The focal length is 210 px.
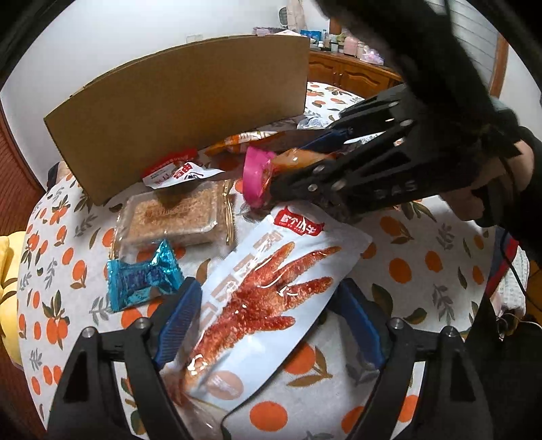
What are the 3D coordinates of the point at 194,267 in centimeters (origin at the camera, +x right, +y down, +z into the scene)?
(-5.1, 2.9, 13.5)

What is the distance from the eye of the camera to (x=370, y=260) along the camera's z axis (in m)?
0.14

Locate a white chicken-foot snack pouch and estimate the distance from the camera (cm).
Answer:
[268, 291], 10.7 cm

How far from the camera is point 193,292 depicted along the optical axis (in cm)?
10.0

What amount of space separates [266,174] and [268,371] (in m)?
0.13

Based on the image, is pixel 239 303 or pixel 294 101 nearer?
pixel 239 303

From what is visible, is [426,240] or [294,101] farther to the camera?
[294,101]

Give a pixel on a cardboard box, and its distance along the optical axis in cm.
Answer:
(183, 111), 17.2 cm

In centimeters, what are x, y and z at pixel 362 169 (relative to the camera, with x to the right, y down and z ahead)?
(4.4, -2.6, 8.9)

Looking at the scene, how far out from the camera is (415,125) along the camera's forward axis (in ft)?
0.25

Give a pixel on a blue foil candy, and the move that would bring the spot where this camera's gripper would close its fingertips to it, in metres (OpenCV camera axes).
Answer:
[142, 278], offset (-0.080, -0.001, -0.019)

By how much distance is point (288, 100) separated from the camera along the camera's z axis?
242 mm

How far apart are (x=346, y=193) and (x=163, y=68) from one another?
18.0 centimetres

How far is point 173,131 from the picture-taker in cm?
18.1

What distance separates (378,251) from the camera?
0.14m

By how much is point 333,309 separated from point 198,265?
0.307 feet

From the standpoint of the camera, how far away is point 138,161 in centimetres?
17.7

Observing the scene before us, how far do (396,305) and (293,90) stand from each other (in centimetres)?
26.5

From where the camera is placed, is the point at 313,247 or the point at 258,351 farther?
the point at 313,247

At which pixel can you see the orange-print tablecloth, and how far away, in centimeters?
(407, 267), 13.1 centimeters

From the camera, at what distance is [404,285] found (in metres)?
0.12

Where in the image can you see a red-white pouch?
(176, 172)
